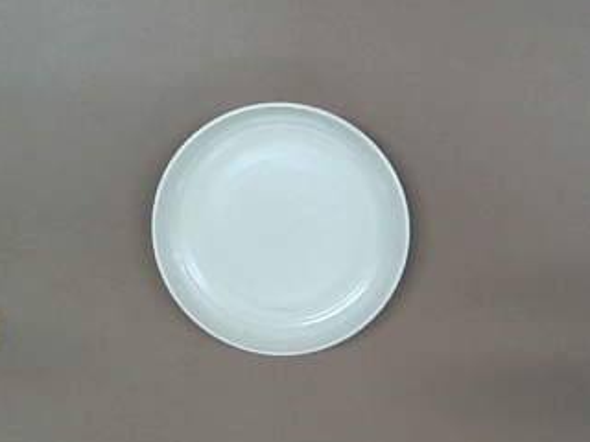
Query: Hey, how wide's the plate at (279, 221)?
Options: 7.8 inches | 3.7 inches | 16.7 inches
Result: 7.8 inches
